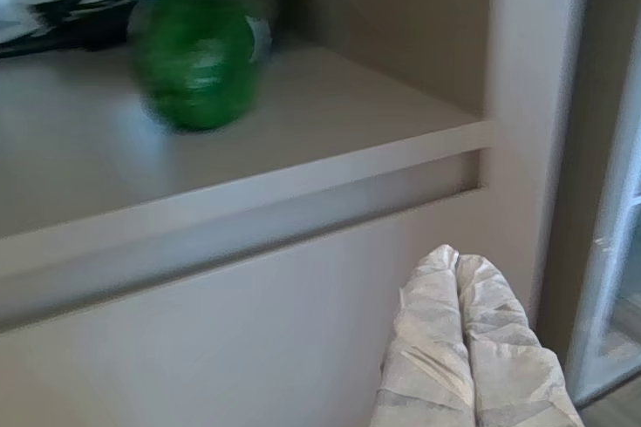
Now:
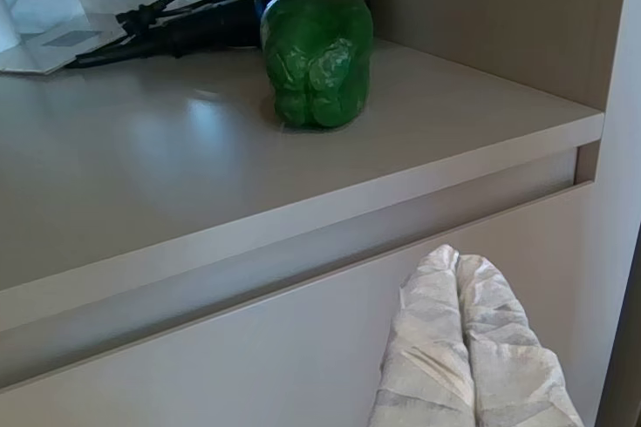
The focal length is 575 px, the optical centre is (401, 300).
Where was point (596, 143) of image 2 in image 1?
[486, 149]
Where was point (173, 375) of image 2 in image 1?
[8, 374]
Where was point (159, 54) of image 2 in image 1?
[76, 48]
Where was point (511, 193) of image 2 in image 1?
[387, 199]
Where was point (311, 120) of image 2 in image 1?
[181, 122]
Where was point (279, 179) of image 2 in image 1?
[126, 181]
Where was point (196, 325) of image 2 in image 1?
[28, 325]
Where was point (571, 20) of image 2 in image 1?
[452, 27]
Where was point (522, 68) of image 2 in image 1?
[417, 73]
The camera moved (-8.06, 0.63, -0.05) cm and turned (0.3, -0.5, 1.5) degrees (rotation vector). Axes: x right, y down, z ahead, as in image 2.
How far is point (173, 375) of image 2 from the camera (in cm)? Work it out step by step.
Match in image 1: (8, 374)
Lens distortion: small
With the camera's turn undone = (8, 374) rotated by (-0.3, 0.5, -1.5) degrees = (17, 387)
Shift in x = 17 - 173 = -156 px
Pixels from centre = 17 - 401 = -384 px
Depth = (focal length * move right - pixels from centre * move ahead) / shift = (575 * (-8.06) - (-384) * (-0.05)) / (-156) = (-4634.5 - 19.2) / (-156) = -4653.7 / (-156) = 29.8 cm
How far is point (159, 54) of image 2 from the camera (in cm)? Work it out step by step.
Match in image 1: (76, 48)
Lens distortion: small
With the camera's turn undone = (76, 48) rotated by (-0.3, 0.5, -1.5) degrees = (77, 61)
Shift in x = 77 - 159 = -82 px
Pixels from centre = 77 - 401 = -324 px
Depth = (focal length * move right - pixels from centre * move ahead) / shift = (575 * (-8.06) - (-324) * (-0.05)) / (-82) = (-4634.5 - 16.2) / (-82) = -4650.7 / (-82) = 56.7 cm
